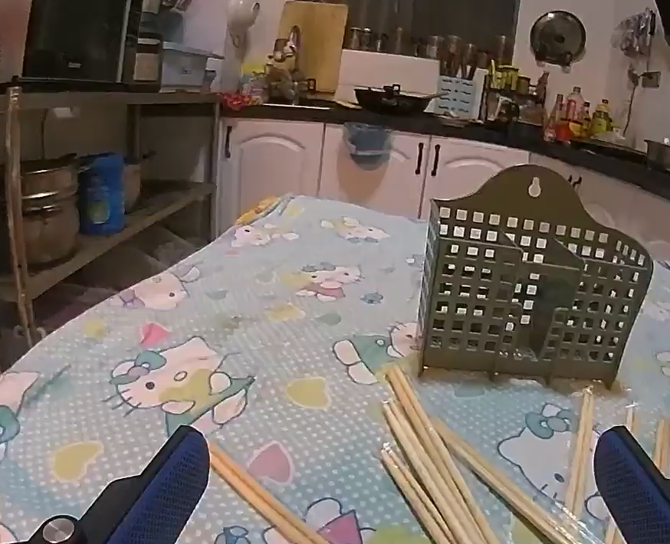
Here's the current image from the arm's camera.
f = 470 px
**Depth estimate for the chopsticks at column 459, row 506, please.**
21.2 centimetres

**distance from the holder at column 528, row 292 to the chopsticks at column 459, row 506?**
18.1 centimetres

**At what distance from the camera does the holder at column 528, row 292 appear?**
33.4 centimetres

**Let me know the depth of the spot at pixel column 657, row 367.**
36.2 centimetres

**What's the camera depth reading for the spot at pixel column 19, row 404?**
25.2 centimetres

